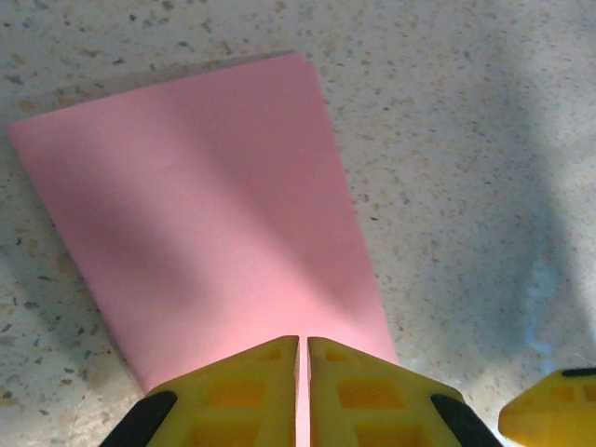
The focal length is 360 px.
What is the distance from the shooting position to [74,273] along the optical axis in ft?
0.329

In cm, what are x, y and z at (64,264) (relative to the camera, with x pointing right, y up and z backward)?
(-6.4, -1.1, -9.9)

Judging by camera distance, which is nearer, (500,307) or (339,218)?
(339,218)

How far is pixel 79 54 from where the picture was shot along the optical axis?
9.9cm

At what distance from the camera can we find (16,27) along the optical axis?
0.300 feet

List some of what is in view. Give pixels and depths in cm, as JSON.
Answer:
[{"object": "paper", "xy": [214, 215], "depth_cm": 12.1}]

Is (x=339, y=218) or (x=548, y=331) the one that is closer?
(x=339, y=218)

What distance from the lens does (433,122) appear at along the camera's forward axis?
17.5 centimetres

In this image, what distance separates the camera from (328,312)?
0.147 meters

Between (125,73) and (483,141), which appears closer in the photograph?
(125,73)

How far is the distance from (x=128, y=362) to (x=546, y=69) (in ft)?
0.914

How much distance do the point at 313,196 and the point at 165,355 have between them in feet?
0.248

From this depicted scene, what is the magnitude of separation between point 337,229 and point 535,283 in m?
0.166

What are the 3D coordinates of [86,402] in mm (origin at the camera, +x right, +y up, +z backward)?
(-61, -52, -103)

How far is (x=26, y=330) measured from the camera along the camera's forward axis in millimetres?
95

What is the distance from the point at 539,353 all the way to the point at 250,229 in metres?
0.226

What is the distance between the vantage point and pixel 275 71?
0.130 m

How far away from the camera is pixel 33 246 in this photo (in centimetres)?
9.5
